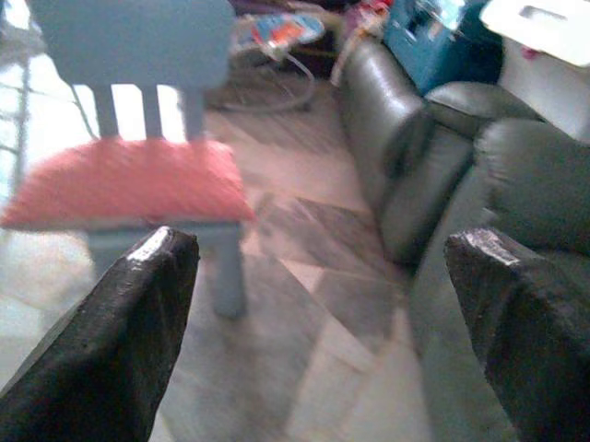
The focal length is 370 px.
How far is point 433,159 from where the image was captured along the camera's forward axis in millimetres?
879

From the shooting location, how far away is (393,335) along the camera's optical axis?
0.960 metres

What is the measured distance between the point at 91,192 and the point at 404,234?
74.6 centimetres

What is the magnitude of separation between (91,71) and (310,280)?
2.351ft

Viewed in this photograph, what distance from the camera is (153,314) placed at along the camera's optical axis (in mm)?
72

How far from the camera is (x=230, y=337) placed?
88.6cm

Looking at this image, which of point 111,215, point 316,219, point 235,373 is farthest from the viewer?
point 316,219

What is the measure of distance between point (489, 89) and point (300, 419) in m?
0.822

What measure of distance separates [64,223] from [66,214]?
0.017 meters

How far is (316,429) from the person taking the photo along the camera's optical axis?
778 mm

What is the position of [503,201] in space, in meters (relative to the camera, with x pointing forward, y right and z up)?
(0.581, 0.326, 0.023)

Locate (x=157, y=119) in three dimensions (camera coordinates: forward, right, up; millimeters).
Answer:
(808, -303, 210)

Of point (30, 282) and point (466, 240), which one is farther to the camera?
point (30, 282)

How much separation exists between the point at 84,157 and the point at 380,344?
790mm

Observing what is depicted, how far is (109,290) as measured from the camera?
0.220 feet

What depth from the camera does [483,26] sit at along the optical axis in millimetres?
849

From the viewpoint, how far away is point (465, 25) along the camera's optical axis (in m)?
0.859

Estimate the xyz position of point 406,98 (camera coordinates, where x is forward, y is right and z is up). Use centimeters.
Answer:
(102.4, 30.3, 32.2)

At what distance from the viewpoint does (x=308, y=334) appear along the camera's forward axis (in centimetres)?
92.5

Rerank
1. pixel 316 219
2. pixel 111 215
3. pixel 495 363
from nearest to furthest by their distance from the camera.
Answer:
pixel 495 363 → pixel 111 215 → pixel 316 219

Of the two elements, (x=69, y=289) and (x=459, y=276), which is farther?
(x=69, y=289)

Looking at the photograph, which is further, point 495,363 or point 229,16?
point 229,16

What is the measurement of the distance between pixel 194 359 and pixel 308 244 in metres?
0.475
